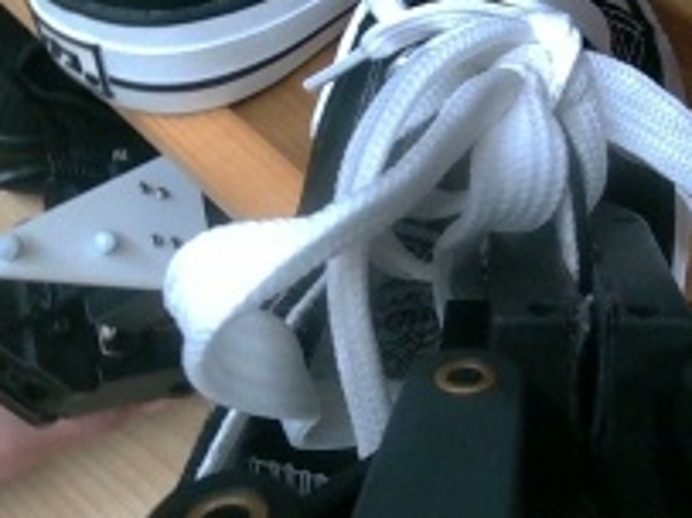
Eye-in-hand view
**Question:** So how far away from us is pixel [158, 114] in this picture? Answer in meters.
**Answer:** 0.214 meters

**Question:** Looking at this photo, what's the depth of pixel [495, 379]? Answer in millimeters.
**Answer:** 72 millimeters

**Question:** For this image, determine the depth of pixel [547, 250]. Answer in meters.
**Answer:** 0.092 meters

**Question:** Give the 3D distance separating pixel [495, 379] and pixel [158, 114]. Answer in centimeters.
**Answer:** 16.4 centimeters

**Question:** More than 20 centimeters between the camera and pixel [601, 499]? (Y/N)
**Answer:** N

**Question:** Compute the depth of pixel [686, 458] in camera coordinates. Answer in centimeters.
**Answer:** 6.8 centimeters

